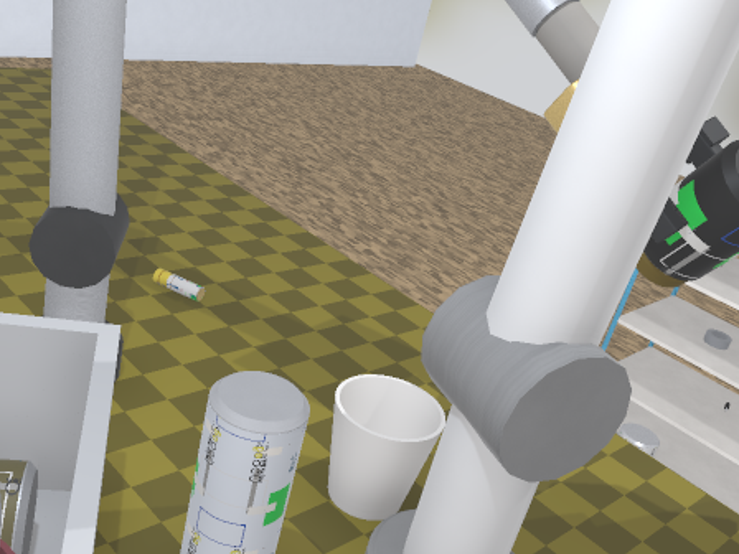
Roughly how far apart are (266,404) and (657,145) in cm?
22.2

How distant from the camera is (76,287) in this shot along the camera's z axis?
574 mm

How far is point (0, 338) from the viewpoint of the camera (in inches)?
18.32

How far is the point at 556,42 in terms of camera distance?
25.37 inches

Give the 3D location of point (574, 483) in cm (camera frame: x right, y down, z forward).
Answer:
(16.1, 16.3, 66.5)

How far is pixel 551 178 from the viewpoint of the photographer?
0.394m

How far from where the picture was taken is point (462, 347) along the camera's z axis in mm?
431

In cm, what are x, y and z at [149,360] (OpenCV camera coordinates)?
(-17.8, 6.8, 67.8)

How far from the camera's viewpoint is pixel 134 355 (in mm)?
679

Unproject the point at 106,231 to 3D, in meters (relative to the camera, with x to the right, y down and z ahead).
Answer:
(-0.175, -0.030, 0.558)

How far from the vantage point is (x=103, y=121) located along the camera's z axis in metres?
0.540

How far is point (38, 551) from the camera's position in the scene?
18.63 inches

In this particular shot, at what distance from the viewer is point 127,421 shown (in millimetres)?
602
